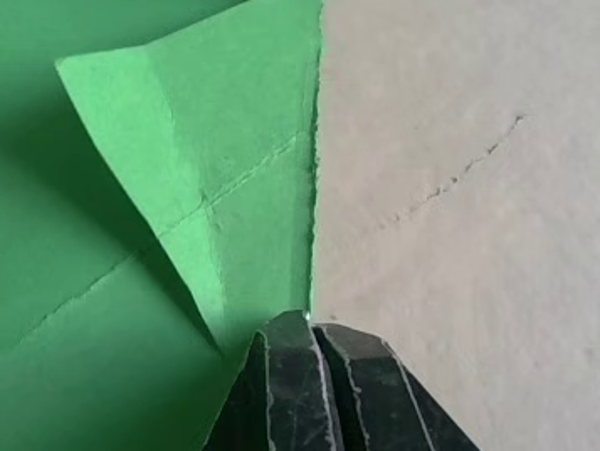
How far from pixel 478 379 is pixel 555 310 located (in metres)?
0.02

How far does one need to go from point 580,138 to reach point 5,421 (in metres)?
0.12

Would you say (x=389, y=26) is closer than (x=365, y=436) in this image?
No

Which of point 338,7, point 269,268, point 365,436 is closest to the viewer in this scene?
point 365,436

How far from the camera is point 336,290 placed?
0.369 ft

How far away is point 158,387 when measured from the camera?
9.6cm

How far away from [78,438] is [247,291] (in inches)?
1.34

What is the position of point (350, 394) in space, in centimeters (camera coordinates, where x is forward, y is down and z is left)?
(7.1, 1.8, -0.5)

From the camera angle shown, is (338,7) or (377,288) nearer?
(377,288)

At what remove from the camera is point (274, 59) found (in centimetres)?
13.0

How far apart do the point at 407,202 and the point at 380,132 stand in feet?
0.05

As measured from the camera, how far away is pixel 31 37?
0.12 meters

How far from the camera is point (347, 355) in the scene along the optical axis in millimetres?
78

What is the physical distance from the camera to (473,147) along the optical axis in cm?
13.2

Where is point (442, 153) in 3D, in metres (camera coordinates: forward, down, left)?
(0.129, -0.014, -0.027)

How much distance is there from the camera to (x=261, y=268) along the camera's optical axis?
10.9 centimetres

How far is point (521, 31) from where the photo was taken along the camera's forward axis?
5.83 inches

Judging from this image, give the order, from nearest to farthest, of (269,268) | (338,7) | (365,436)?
1. (365,436)
2. (269,268)
3. (338,7)

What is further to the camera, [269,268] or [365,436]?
[269,268]

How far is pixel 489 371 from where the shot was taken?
110 millimetres

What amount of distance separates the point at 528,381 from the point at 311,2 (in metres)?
0.09

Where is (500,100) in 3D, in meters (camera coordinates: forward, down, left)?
(0.138, -0.026, -0.041)

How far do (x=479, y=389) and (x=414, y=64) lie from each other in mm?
67
